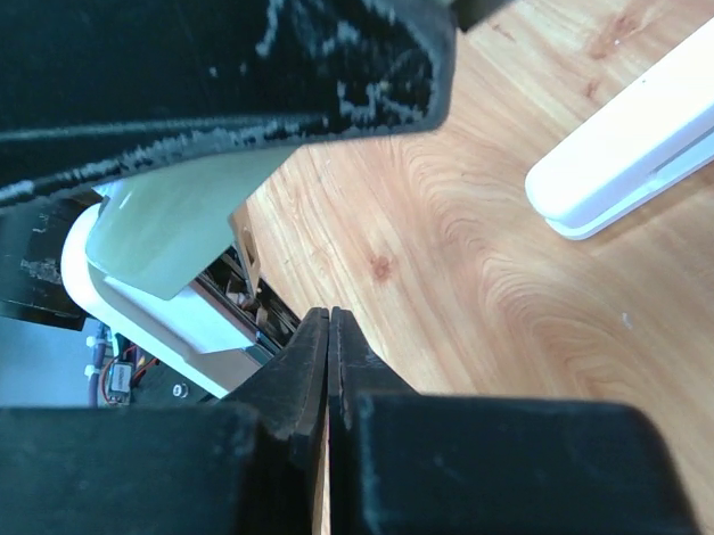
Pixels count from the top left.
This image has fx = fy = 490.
Is the spot at pixel column 638, row 141 in excess of 400 mm from the lens? Return JSON.
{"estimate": false}
Ranking the spot at pixel column 672, row 164 and the spot at pixel column 461, row 491 by distance from the camera, which comes out farther? Return JSON.
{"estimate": "spot at pixel column 672, row 164"}
Is the spot at pixel column 543, row 48 in front of the spot at pixel column 379, row 154, as seen from the camera? Return JSON.
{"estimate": true}
What's the additional depth of the spot at pixel column 289, row 252 compared with the spot at pixel column 681, row 164 in mm? Return JSON.
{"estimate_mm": 123}
Quick check: how far is the spot at pixel column 461, row 491 from the spot at pixel column 638, row 141 in mm? Return JSON.
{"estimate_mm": 195}
What is the Euclidean distance between the spot at pixel column 543, row 48 and the spot at pixel column 672, row 164 in mm? Return JSON.
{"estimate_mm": 102}
